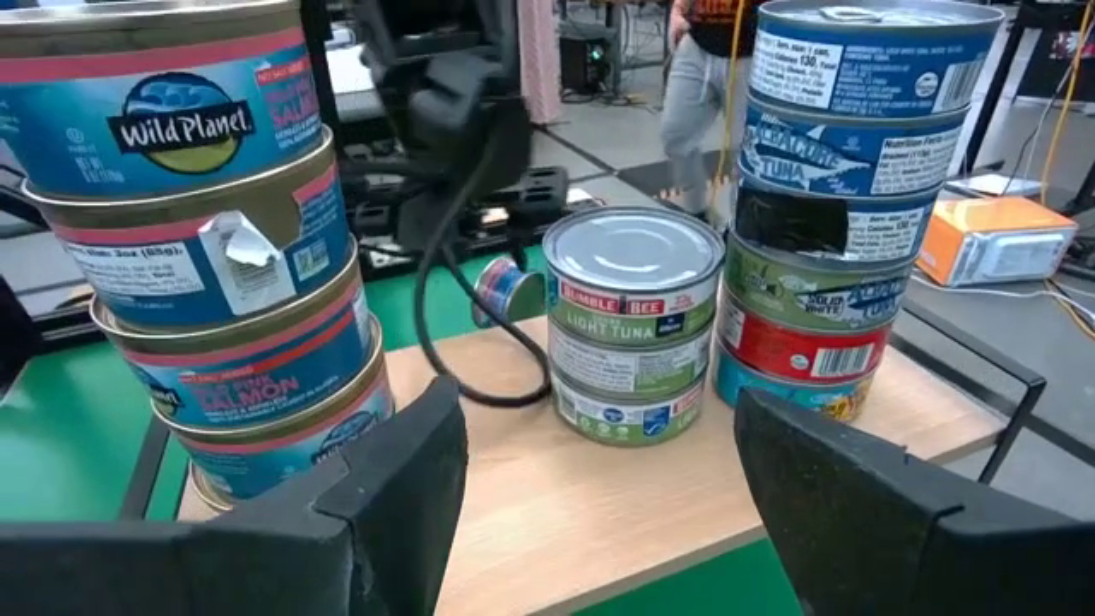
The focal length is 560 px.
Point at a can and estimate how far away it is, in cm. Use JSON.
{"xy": [633, 255], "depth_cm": 25.2}
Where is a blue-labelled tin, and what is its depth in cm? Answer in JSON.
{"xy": [815, 153], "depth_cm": 21.3}
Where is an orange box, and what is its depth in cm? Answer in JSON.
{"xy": [998, 240], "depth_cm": 210.6}
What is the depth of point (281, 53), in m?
0.149
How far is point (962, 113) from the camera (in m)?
0.206
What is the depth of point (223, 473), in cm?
20.0
